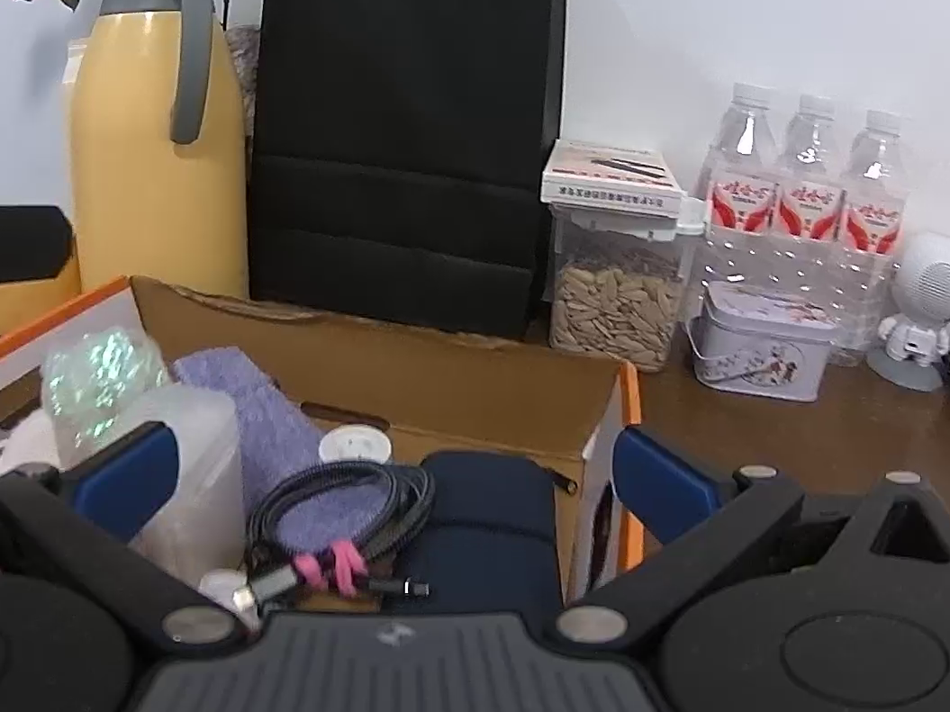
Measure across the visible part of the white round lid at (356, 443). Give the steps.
Physical size ≈ 4.0 cm
Edge pixels: (320, 443), (390, 443)
Size in pixels = 390 - 320 = 70 px
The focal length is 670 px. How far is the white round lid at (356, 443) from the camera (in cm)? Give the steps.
Distance from the camera = focal length × physical size / size in pixels = 670 × 4.0 / 70 = 38.3 cm
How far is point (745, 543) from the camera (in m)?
0.068
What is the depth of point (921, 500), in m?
0.068
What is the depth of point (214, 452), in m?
0.246
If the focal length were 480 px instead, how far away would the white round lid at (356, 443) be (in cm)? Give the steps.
Distance from the camera = focal length × physical size / size in pixels = 480 × 4.0 / 70 = 27.4 cm
